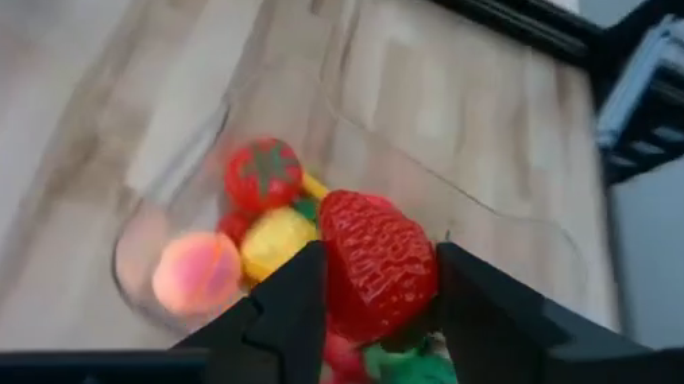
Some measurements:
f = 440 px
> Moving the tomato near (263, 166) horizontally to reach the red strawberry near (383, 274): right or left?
right
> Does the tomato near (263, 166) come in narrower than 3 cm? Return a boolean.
false
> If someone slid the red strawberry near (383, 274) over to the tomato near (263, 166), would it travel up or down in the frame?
up
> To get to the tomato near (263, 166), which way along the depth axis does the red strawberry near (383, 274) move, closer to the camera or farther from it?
farther
